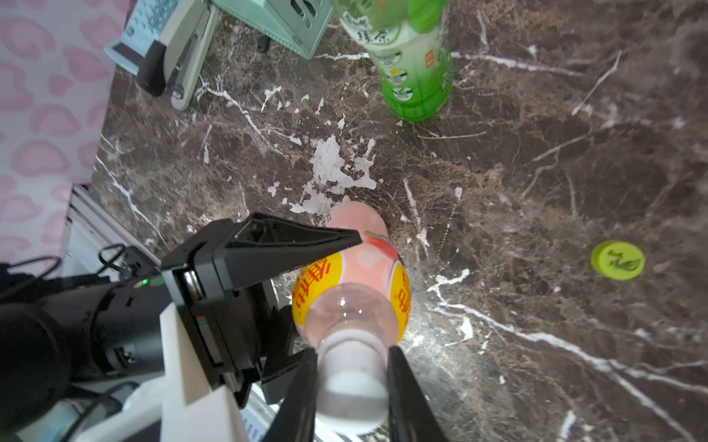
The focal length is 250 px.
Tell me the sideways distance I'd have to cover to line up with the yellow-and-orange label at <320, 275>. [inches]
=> Left: 0.7 inches
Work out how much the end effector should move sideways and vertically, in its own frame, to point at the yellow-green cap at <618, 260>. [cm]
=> Right: 22.3 centimeters / down: 3.2 centimeters
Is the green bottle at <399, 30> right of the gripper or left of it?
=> Right
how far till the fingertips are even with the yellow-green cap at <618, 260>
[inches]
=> About 4.4 inches
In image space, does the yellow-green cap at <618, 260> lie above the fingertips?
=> Yes
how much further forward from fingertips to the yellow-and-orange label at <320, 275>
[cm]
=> About 4.5 centimeters
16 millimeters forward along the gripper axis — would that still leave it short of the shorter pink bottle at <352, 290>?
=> Yes
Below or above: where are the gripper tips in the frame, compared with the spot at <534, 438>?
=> Above
